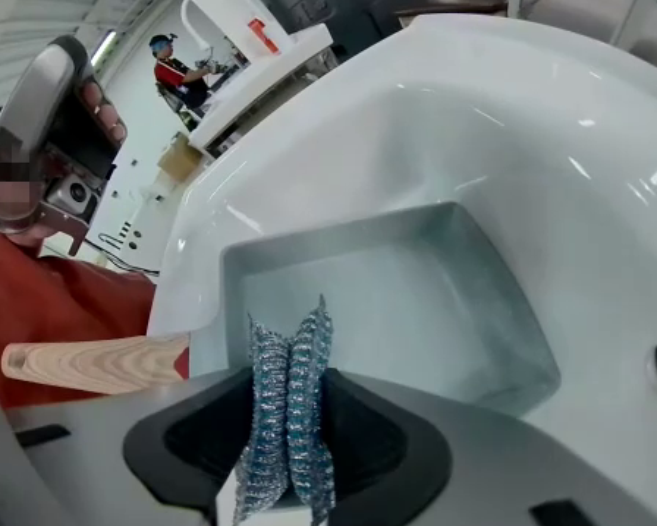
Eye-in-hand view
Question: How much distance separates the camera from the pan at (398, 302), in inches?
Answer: 6.8 in

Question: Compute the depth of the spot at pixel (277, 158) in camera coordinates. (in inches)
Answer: 8.2 in

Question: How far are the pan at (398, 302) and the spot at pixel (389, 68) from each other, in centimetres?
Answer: 22.6 cm

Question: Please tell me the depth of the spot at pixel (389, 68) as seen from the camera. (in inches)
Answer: 7.1 in

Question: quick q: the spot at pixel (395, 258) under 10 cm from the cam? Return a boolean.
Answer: false

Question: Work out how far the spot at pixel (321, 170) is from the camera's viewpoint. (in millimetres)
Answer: 209 mm

